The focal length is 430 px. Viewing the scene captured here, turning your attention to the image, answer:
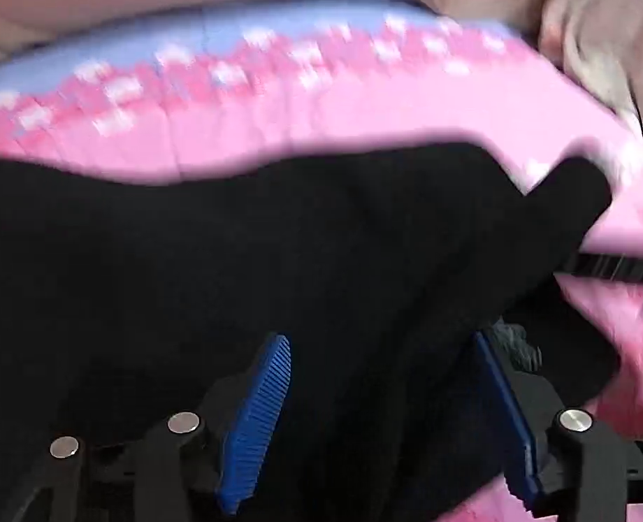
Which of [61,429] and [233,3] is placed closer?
[61,429]

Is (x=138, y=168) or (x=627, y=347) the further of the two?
(x=138, y=168)

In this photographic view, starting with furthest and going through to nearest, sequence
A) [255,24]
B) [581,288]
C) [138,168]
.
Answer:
[255,24] → [138,168] → [581,288]

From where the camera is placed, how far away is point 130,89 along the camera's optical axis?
0.359 metres

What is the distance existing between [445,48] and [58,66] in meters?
0.481

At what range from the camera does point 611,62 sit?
1.603 feet

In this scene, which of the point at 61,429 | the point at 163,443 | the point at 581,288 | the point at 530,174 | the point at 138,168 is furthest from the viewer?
the point at 530,174

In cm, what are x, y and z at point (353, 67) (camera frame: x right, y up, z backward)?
(3.0, 20.4, -42.3)

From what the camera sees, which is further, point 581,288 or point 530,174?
point 530,174

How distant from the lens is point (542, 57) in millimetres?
553

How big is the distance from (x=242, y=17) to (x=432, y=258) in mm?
425

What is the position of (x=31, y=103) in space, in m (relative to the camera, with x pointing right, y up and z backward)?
(-0.292, 0.144, -0.333)

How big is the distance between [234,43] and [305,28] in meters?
0.095

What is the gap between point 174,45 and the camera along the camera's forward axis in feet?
1.365

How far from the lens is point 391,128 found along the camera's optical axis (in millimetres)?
356

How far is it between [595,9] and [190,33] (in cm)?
56.8

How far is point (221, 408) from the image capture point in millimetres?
86

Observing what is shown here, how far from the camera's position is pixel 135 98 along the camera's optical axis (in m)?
0.351

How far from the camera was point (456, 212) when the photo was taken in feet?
0.710

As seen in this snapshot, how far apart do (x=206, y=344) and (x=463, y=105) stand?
35.9 cm

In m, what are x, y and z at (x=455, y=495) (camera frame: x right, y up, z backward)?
(0.052, -0.099, -0.155)

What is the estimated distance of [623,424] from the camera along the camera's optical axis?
0.190m

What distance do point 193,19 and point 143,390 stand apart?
45.1cm
